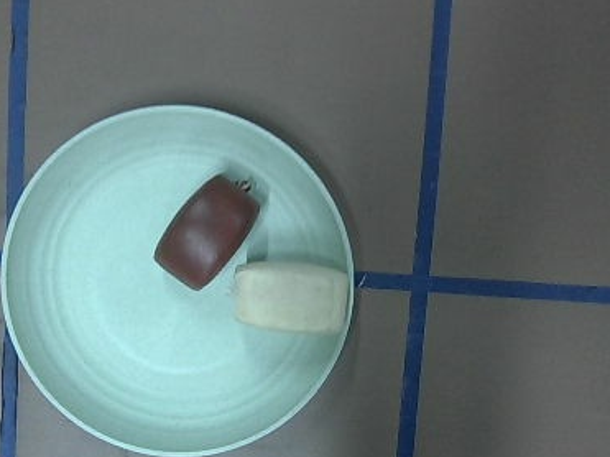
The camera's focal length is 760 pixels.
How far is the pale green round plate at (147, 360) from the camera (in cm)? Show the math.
Actual size: about 19.8 cm
Edges: (176, 106), (176, 456)
Apparent size = 456 - 106 = 350 px
Distance from the camera = focal length * actual size / apparent size = 760 * 19.8 / 350 = 43.0 cm
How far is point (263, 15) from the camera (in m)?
0.43
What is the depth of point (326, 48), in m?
0.43
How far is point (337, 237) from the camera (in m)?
0.43
